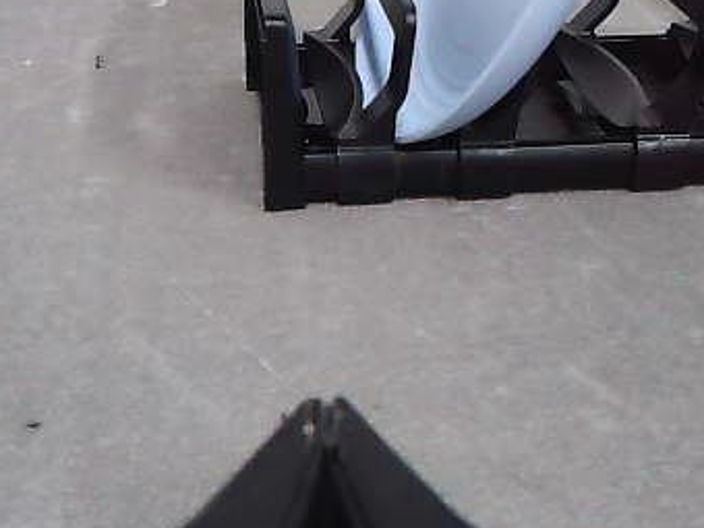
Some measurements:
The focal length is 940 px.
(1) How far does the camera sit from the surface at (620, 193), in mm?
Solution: About 392 mm.
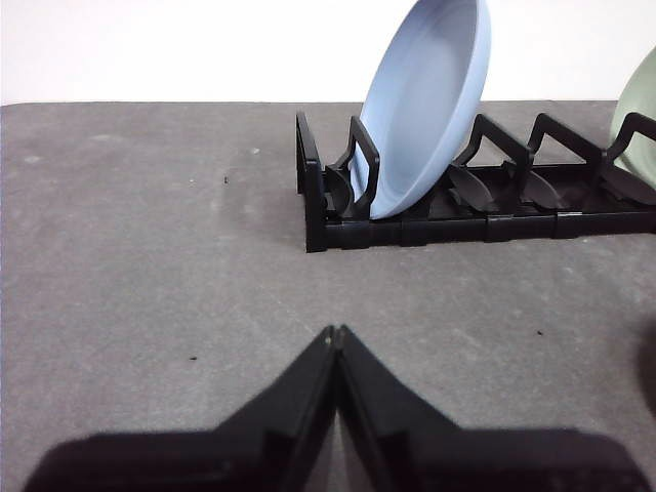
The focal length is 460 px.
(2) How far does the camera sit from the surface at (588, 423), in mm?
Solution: About 250 mm.
